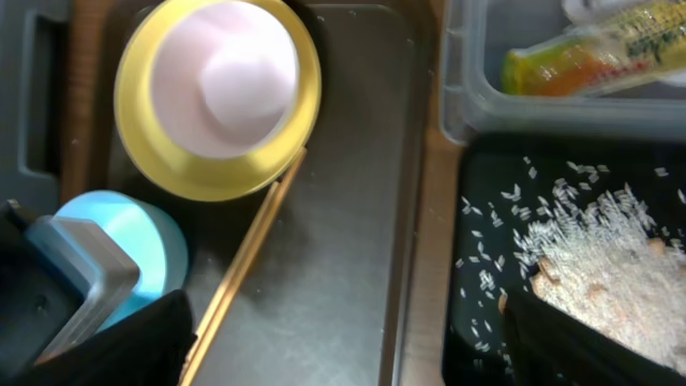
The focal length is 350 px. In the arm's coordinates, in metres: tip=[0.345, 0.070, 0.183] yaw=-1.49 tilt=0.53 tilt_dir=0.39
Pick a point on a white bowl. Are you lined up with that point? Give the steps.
White bowl: pixel (225, 68)
Spot straight below the gripper: (381, 251)
Error right in the picture ≈ -0.134 m
Error up in the picture ≈ 0.154 m
Picture right, in the arm's axes = (cos(yaw), sin(yaw)) = (cos(-1.49), sin(-1.49)) = (0.081, -0.997)
Picture up, in the arm's axes = (-sin(yaw), cos(yaw)) = (0.997, 0.081)
Move = error right · picture right + error up · picture up = -0.134 · (0.081, -0.997) + 0.154 · (0.997, 0.081) = (0.143, 0.146) m
New position = tip + move = (0.345, 0.070) + (0.143, 0.146) = (0.488, 0.216) m
Length of the move = √(0.143² + 0.146²) = 0.204 m
Lined up (within 0.02 m)? 0.204 ≥ 0.02, so no
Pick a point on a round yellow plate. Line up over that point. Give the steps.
Round yellow plate: pixel (200, 178)
Spot straight below the gripper: (381, 251)
Error right in the picture ≈ -0.158 m
Error up in the picture ≈ 0.059 m
Picture right, in the arm's axes = (cos(yaw), sin(yaw)) = (cos(-1.49), sin(-1.49)) = (0.081, -0.997)
Picture up, in the arm's axes = (-sin(yaw), cos(yaw)) = (0.997, 0.081)
Move = error right · picture right + error up · picture up = -0.158 · (0.081, -0.997) + 0.059 · (0.997, 0.081) = (0.046, 0.162) m
New position = tip + move = (0.345, 0.070) + (0.046, 0.162) = (0.391, 0.232) m
Length of the move = √(0.046² + 0.162²) = 0.168 m
Lined up to begin with (within 0.02 m)? 0.168 ≥ 0.02, so no
